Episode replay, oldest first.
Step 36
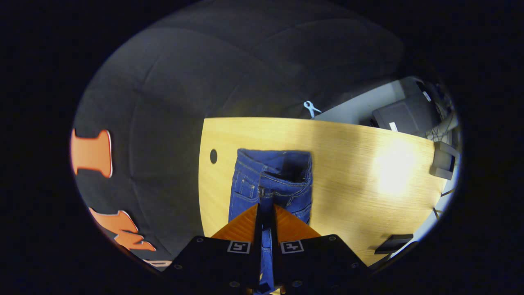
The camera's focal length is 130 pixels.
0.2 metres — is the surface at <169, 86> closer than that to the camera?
No.
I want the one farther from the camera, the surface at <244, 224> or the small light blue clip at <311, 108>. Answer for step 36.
The small light blue clip at <311, 108>.
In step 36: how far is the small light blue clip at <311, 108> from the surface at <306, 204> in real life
0.743 metres.
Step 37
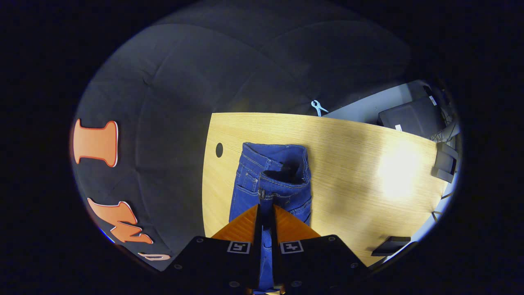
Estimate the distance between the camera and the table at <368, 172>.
0.152 metres.
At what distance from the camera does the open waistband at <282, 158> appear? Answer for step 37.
0.255 metres.
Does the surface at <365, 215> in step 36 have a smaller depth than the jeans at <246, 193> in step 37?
Yes.
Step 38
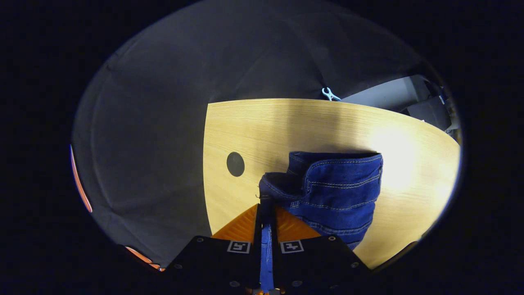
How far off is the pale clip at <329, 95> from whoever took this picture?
0.617 metres.
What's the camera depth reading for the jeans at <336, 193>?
0.152 metres.
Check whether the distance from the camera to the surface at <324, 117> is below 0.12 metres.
No.
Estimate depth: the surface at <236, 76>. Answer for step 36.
0.454 metres.
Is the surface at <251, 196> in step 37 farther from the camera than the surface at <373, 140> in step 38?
Yes.
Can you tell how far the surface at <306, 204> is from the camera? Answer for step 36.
0.202 metres.
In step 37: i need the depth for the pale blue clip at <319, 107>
0.754 metres.
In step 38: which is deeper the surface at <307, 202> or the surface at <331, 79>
The surface at <331, 79>.
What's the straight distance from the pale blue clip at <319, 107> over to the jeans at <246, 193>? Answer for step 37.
0.734 metres.
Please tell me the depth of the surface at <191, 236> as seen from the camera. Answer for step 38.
0.322 metres.
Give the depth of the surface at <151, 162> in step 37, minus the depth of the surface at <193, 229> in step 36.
-0.154 metres.
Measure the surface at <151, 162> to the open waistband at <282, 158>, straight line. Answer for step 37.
0.471 metres.
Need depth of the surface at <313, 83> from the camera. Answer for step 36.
0.625 metres.
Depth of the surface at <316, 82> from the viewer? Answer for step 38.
0.511 metres.
